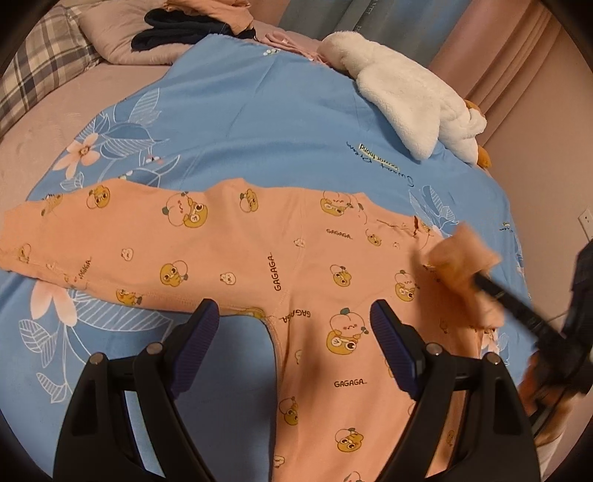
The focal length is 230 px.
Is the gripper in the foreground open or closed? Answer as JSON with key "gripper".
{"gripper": "open"}
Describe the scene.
A peach-coloured long-sleeved garment with a cartoon print is spread out on a blue floral sheet on a bed. A white plush toy, pillows and folded clothes lie towards the back. Two dark gripper jaws are in the foreground, and another gripper at the right is holding part of the garment.
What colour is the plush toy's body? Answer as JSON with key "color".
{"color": "white"}
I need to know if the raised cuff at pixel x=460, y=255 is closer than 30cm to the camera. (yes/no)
Yes
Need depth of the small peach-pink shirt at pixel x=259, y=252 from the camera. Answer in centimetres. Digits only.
20.3
